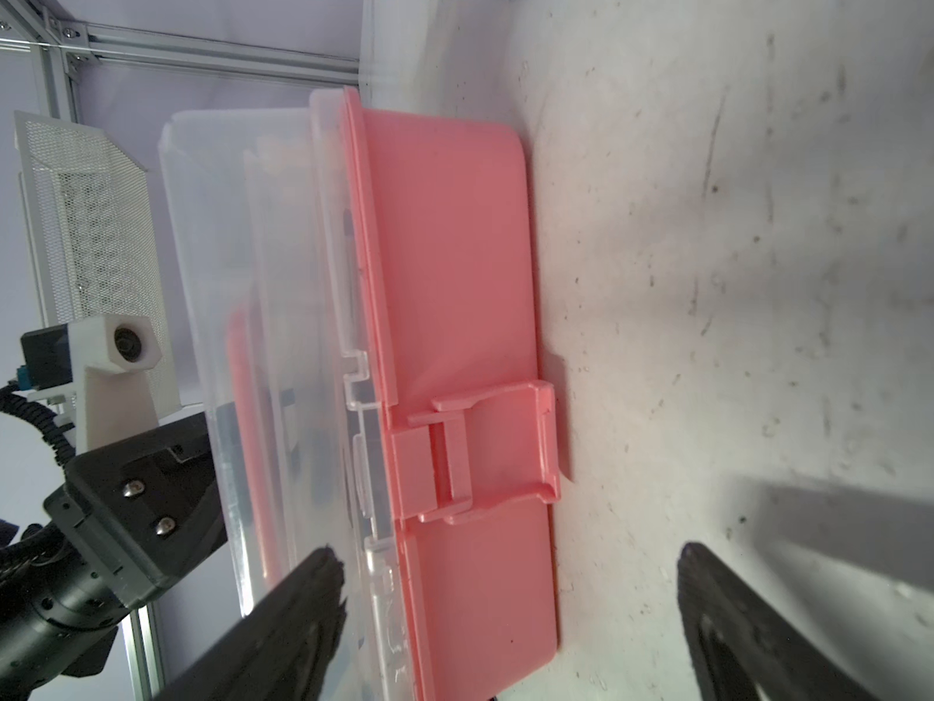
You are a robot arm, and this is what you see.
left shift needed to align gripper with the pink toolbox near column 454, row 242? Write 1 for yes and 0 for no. 1
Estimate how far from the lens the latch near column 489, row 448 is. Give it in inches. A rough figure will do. 6
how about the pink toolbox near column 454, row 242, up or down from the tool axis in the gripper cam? up
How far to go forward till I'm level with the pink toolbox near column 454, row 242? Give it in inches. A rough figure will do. 3
